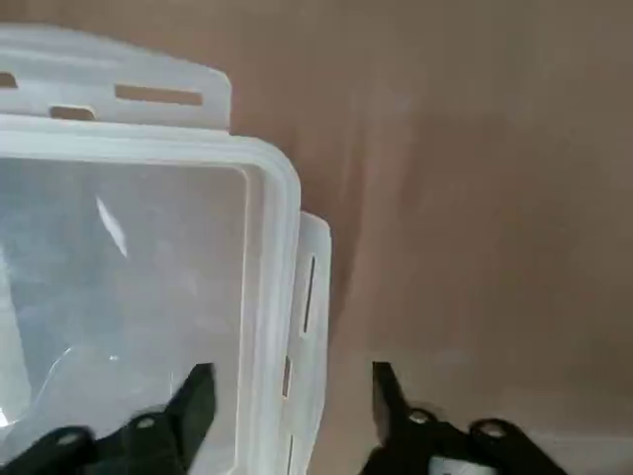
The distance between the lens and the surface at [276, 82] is 20.1cm.
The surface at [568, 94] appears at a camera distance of 21.5cm.
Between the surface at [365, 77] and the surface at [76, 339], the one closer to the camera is the surface at [365, 77].
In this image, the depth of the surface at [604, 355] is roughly 29.4cm.
